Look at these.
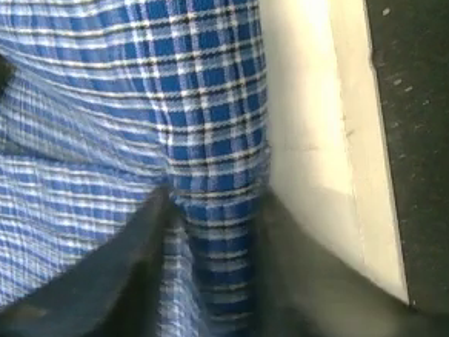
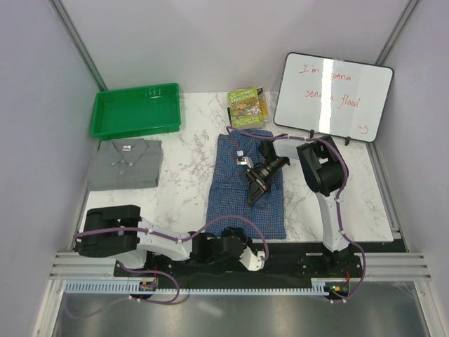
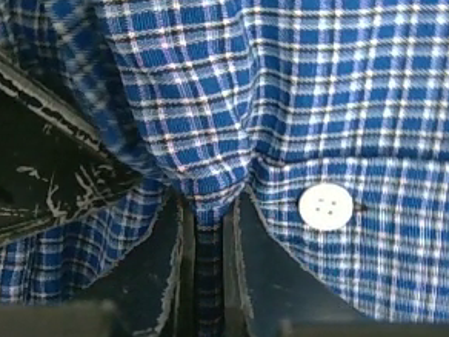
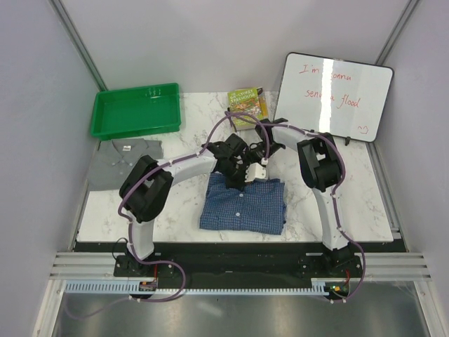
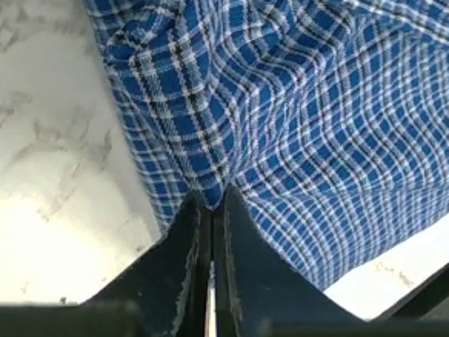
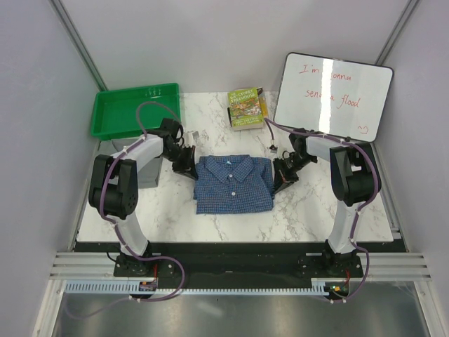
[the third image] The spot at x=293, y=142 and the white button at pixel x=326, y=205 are 0.018 m apart.
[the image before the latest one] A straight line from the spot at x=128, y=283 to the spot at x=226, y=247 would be 0.020 m long.
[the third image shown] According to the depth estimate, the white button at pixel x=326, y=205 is 0.147 m from the camera.
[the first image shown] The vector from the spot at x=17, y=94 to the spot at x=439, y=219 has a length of 0.139 m.
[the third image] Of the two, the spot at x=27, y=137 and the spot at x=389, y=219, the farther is the spot at x=389, y=219.
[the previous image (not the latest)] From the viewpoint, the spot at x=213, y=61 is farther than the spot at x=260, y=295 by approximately 0.070 m.
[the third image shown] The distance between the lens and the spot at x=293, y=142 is 0.143 m.
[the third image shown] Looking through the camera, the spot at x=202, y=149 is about 0.127 m away.
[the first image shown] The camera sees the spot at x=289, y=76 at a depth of 0.148 m.
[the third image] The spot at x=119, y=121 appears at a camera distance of 0.136 m.
